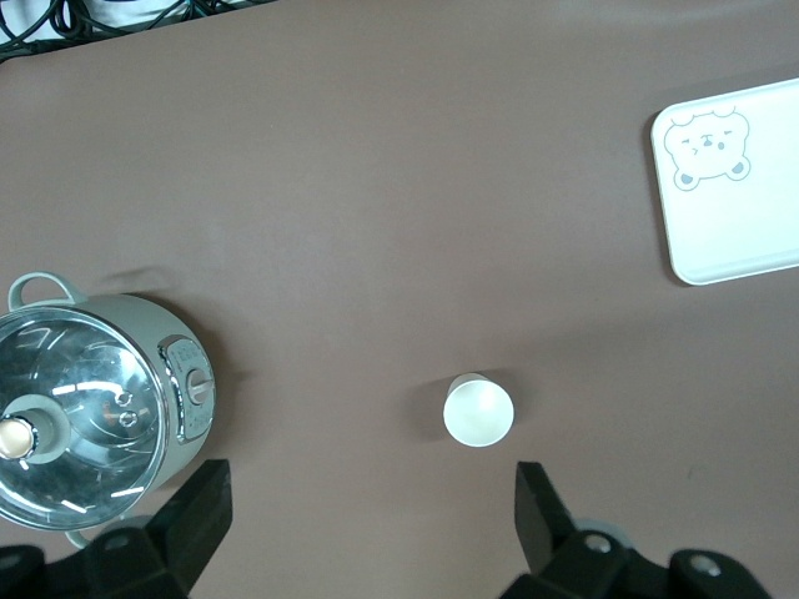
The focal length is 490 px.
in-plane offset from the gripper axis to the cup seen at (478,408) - right 9.3cm, down 8.6cm
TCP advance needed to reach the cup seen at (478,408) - 36.8cm
